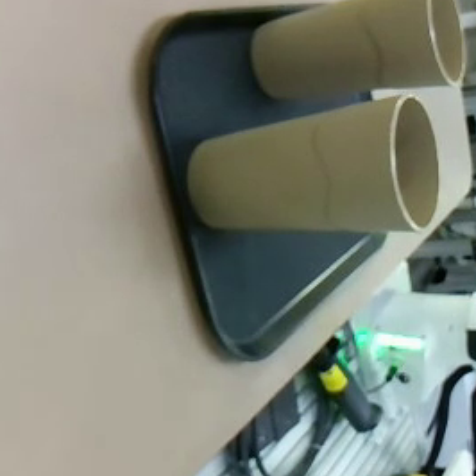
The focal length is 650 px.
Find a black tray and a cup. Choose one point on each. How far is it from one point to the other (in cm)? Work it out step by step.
Black tray: pixel (260, 280), depth ≈ 51.6 cm
Cup: pixel (396, 34), depth ≈ 44.2 cm
Offset in the image plane ≈ 20.3 cm
Depth offset = 51.6 - 44.2 = 7.4 cm
Total distance = √(offset in the image plane² + depth offset²) = √(20.3² + 7.4²) = 21.6 cm
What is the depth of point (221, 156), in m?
0.424
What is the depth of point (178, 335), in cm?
43.0
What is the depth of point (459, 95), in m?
1.045
